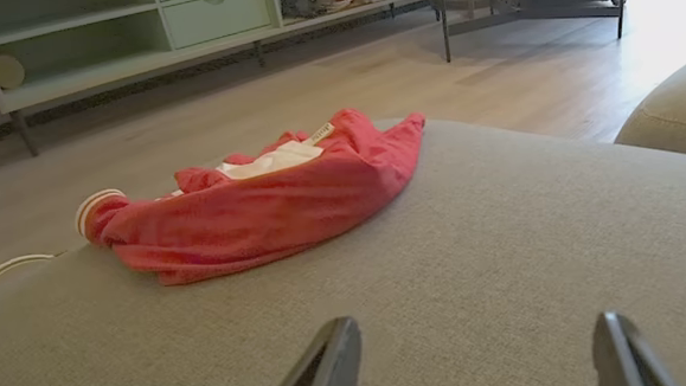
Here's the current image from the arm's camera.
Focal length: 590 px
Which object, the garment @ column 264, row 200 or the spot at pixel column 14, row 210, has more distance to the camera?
spot at pixel column 14, row 210
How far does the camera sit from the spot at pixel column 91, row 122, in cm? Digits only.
232.7
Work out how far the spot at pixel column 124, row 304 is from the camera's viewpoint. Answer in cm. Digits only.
38.4
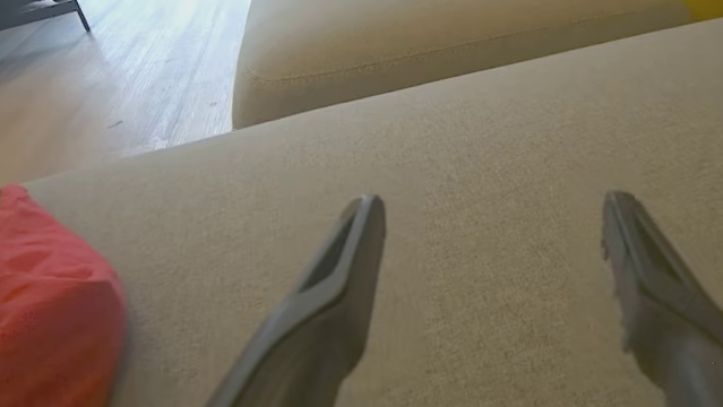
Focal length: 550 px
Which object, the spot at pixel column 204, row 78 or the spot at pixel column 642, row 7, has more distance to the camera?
spot at pixel column 204, row 78
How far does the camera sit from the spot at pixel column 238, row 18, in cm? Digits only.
210.7
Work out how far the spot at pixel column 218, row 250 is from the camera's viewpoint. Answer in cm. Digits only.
29.9
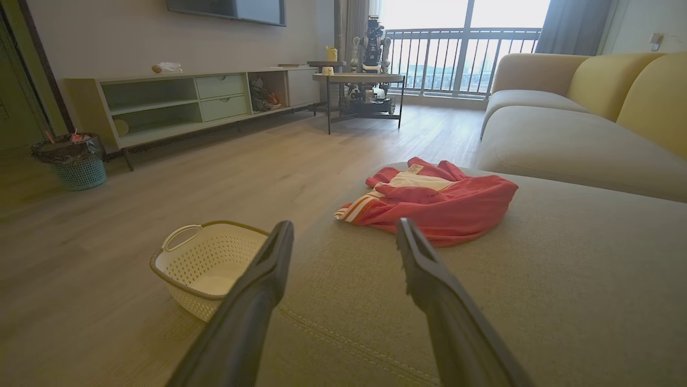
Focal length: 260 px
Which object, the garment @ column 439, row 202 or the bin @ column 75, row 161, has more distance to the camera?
bin
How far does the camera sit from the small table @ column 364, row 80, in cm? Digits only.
212.1
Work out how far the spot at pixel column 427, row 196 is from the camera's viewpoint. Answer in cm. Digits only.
36.2
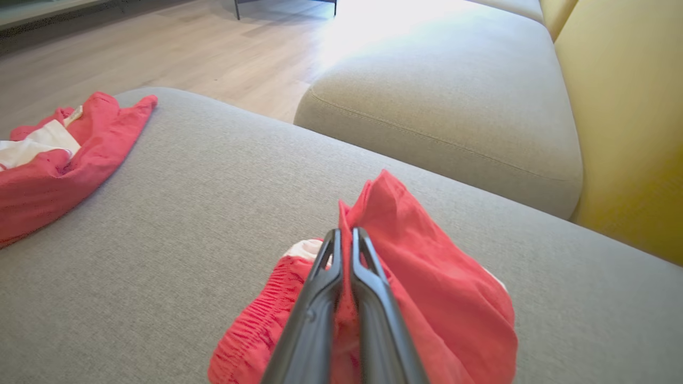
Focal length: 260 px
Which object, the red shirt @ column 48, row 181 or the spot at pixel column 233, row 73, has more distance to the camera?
spot at pixel column 233, row 73
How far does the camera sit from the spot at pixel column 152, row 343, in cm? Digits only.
17.1
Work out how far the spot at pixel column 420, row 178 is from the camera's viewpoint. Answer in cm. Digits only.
30.5
